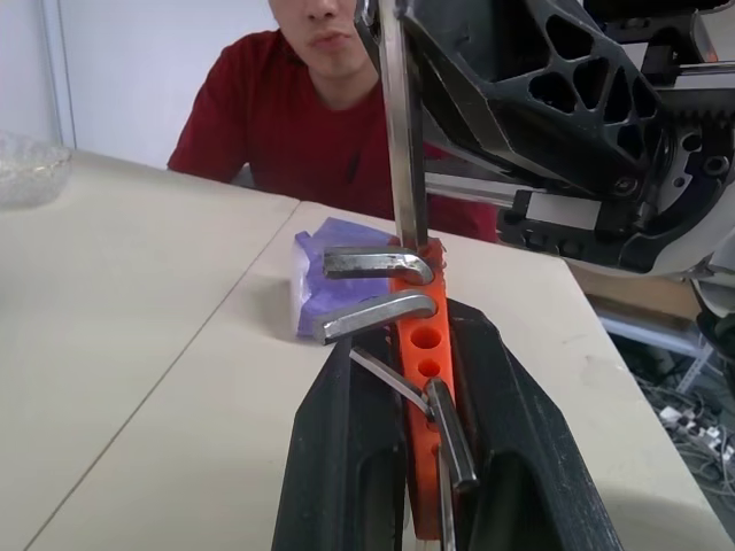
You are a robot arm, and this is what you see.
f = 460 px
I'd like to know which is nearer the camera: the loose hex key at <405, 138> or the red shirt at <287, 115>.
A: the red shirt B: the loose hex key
B
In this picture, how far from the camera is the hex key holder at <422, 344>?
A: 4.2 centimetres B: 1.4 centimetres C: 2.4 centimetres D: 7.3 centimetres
D
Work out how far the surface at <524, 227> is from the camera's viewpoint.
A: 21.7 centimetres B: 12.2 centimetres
B
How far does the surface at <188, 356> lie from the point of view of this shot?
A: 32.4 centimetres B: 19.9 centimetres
A
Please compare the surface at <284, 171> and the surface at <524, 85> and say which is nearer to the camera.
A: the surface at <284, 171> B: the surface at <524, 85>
B
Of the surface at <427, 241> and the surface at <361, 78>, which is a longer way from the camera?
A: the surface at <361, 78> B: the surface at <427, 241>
A
